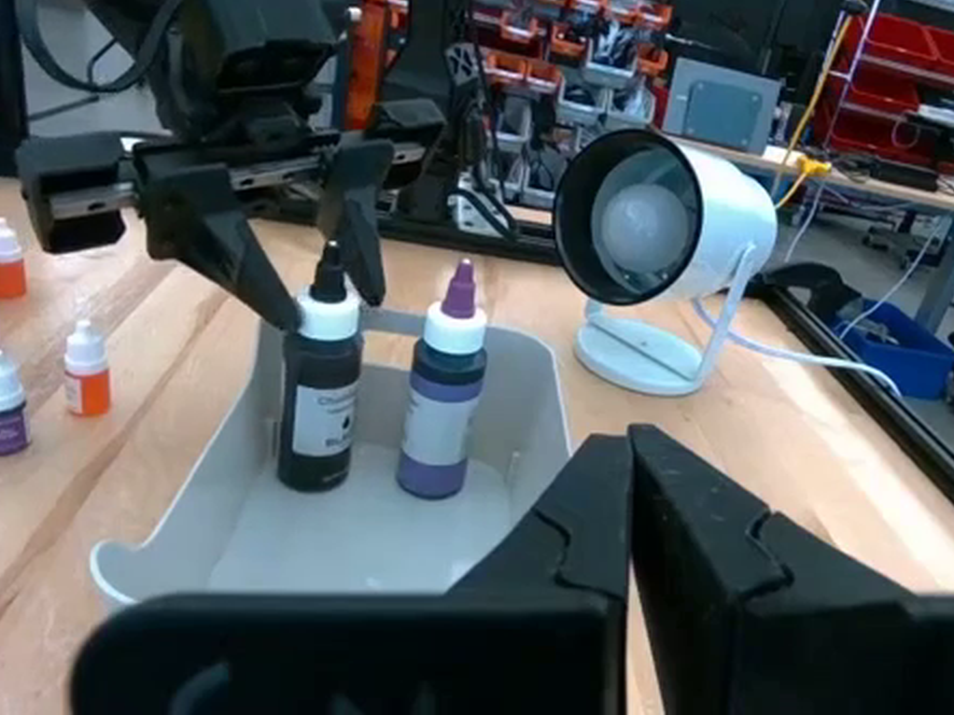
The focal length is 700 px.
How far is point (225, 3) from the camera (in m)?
0.260
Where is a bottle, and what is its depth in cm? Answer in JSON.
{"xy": [449, 356], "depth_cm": 31.1}
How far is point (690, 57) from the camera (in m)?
2.224
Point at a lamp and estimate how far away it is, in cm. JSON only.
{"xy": [664, 222], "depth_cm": 45.4}
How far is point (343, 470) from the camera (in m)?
0.337
